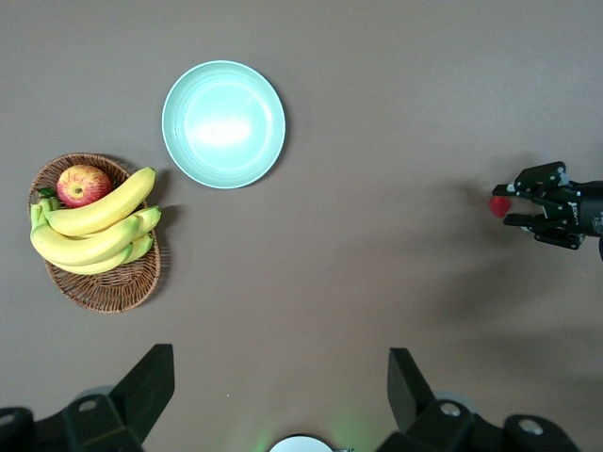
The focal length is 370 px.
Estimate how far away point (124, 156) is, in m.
0.619
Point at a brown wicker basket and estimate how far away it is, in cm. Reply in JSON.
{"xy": [116, 291], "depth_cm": 65.8}
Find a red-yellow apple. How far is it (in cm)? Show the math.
Location: (82, 184)
Edge pixels: (76, 165), (89, 203)
Size in the image = √((89 − 76)² + (203 − 165)²) = 40 px
True size ≈ 6.1 cm
Depth = focal length × true size ÷ size in the image = 370 × 6.1 ÷ 40 = 56.4 cm
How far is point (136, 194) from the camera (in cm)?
56.5
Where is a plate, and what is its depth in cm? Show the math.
Location: (222, 118)
Edge pixels: (223, 60), (223, 187)
Size in the image = 187 − 60 = 127 px
True size ≈ 19.8 cm
Depth = focal length × true size ÷ size in the image = 370 × 19.8 ÷ 127 = 57.7 cm
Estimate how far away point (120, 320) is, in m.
0.684
